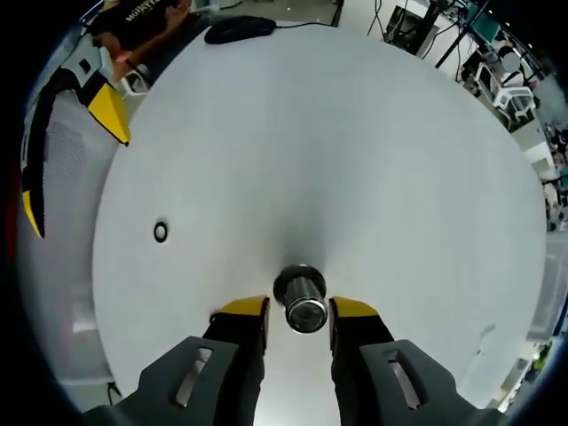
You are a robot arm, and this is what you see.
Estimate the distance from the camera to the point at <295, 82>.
16.6 cm
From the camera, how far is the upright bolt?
8.0 cm
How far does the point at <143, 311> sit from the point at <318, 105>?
27.7 cm
